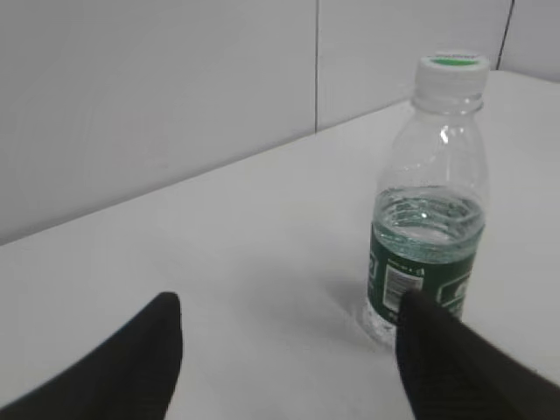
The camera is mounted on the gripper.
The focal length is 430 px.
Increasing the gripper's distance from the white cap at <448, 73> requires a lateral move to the left.
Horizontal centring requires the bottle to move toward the left.
